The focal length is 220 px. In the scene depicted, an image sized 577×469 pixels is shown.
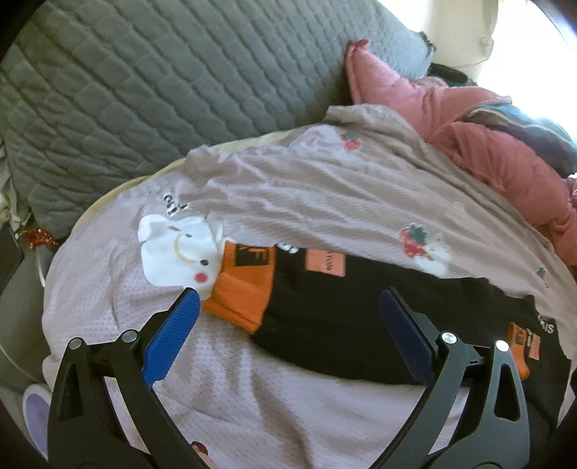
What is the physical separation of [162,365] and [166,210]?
0.213 meters

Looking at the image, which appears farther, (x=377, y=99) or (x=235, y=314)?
(x=377, y=99)

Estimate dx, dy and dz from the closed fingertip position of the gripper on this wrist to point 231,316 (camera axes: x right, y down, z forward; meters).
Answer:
(-0.044, 0.033, 0.029)

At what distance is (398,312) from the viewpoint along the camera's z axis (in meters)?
0.088

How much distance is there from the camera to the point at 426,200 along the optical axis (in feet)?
1.083

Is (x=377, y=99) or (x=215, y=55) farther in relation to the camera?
(x=377, y=99)

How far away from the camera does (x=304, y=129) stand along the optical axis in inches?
15.47

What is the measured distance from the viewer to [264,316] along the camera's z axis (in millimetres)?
167

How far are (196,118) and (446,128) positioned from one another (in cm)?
55.2

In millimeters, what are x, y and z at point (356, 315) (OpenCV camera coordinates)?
(62, 78, 185)

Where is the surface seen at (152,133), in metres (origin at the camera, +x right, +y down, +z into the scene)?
(-0.215, -0.153, 0.280)

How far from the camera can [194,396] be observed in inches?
4.48

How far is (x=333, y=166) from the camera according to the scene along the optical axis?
332 millimetres

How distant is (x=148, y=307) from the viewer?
5.95 inches

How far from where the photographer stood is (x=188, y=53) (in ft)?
0.802

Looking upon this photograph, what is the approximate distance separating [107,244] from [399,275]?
1.042 ft

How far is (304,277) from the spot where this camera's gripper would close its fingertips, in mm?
76

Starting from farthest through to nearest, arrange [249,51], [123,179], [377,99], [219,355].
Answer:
1. [377,99]
2. [249,51]
3. [123,179]
4. [219,355]

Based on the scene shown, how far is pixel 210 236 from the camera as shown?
0.225 m

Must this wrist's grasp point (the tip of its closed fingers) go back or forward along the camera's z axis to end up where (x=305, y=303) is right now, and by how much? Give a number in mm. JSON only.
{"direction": "forward", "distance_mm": 55}

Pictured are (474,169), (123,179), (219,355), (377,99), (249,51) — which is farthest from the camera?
(377,99)

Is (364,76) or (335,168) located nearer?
(335,168)

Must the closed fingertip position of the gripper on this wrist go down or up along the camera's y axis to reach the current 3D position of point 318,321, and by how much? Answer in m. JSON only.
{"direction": "down", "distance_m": 0.043}

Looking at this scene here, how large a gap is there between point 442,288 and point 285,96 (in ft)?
1.576

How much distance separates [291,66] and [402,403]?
1.950ft

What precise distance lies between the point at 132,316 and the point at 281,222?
18.6 centimetres

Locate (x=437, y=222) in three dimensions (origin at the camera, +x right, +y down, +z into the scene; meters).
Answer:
(0.243, -0.013, 0.302)
